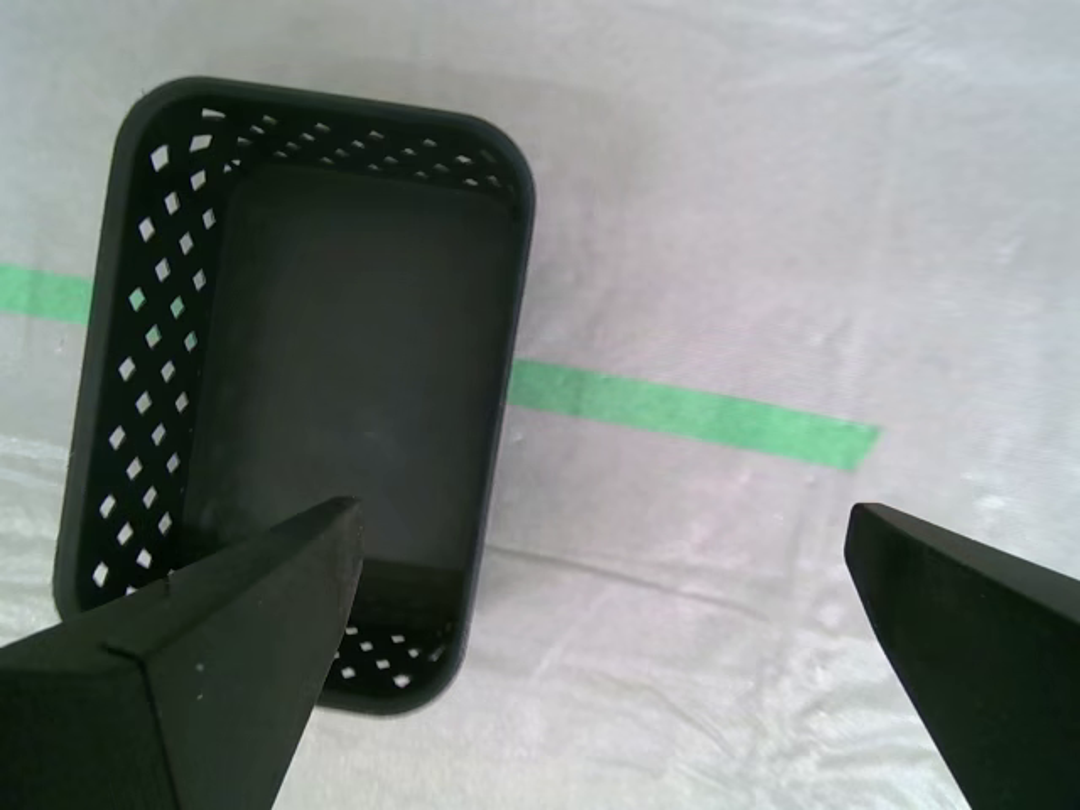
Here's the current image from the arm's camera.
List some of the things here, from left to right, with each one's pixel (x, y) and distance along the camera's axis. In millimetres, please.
1. green tape strip: [22, 291]; 268 mm
2. black plastic basket: [301, 299]; 262 mm
3. green tape strip: [647, 405]; 262 mm

